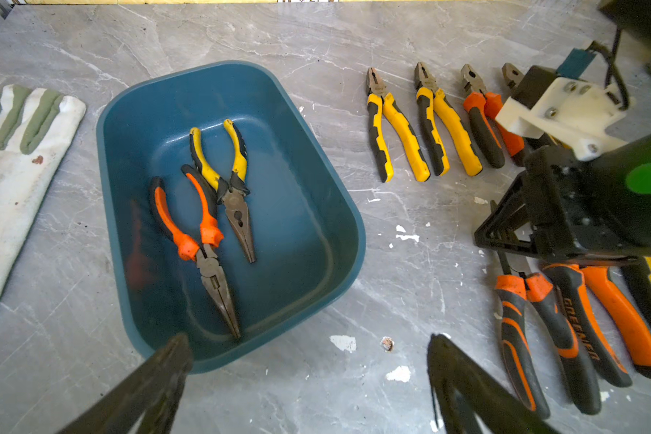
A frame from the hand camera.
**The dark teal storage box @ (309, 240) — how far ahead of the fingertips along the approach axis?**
13.5 cm

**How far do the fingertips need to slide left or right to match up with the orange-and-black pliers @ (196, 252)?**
Left: 9.6 cm

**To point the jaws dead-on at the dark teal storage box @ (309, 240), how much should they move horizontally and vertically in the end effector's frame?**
Right: 0.4 cm; down: 4.3 cm

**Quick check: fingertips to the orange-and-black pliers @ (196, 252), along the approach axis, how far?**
11.2 cm

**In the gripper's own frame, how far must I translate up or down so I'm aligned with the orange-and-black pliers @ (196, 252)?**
Down: 3.9 cm

